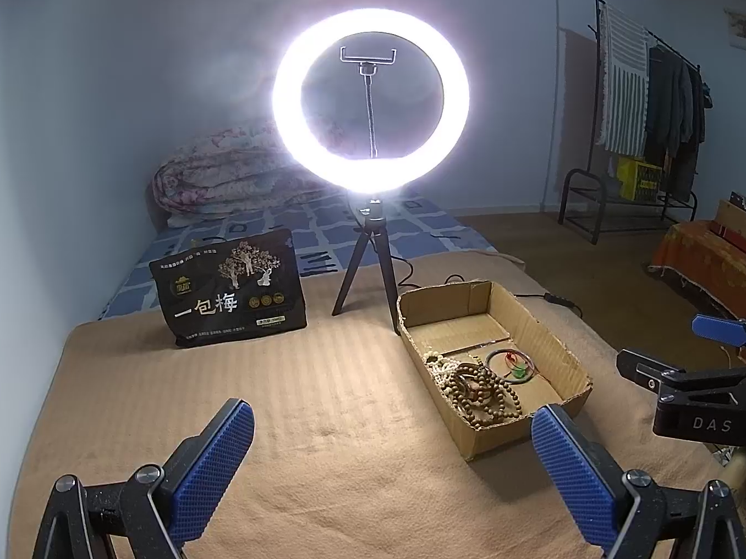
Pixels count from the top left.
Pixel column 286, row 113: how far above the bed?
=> 33.2 cm.
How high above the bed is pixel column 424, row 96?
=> 34.8 cm.
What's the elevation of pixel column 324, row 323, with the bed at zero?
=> 0.0 cm.
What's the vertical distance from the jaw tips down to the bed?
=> 22.6 cm.
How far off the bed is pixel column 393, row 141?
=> 28.3 cm.
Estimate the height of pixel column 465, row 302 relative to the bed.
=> 3.3 cm.
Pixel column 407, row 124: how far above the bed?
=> 30.8 cm.
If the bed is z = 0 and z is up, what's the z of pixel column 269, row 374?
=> 0.0 cm.
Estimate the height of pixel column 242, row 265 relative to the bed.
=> 11.8 cm.
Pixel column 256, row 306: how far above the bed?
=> 5.1 cm.
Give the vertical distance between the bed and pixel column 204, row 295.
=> 7.8 cm.
